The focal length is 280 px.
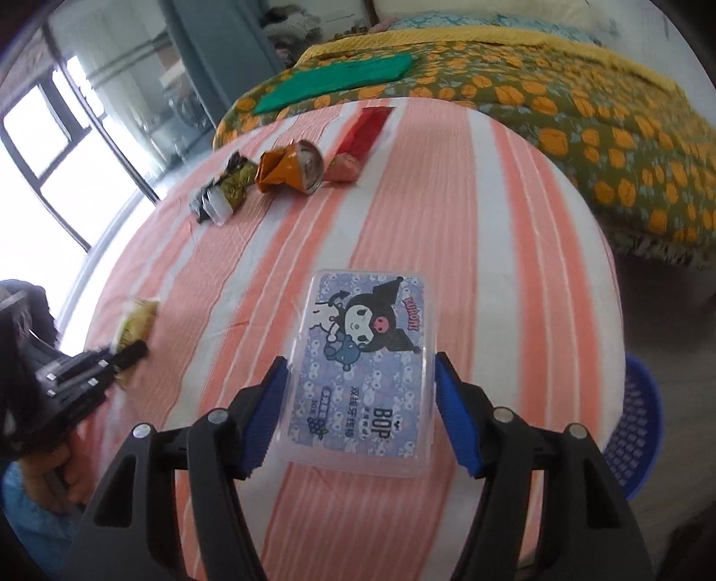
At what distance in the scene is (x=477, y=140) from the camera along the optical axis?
24.2 centimetres

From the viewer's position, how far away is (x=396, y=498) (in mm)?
106

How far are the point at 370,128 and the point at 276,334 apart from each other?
0.733 ft

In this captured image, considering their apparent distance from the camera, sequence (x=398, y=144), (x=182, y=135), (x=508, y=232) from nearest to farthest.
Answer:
(x=508, y=232) → (x=398, y=144) → (x=182, y=135)

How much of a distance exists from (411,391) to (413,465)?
0.030m

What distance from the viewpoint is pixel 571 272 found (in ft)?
0.460

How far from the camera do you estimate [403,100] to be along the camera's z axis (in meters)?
0.332

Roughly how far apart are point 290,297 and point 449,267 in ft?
0.359

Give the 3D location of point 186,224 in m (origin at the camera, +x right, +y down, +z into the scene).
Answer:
(-0.229, -0.096, 0.309)

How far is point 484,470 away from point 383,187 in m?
0.226

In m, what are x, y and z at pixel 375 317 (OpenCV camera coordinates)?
(0.008, 0.009, 0.121)

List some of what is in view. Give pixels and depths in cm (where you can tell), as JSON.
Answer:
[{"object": "crushed can", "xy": [290, 168], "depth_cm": 21.4}, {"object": "blue basket", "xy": [635, 429]}, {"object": "plastic box", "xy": [364, 367], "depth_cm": 10.9}]

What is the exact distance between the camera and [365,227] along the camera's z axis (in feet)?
0.687

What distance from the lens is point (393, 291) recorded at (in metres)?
0.128

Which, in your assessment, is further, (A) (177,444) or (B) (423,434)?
(B) (423,434)

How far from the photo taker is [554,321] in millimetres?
129

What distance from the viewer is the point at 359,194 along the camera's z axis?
23.3cm
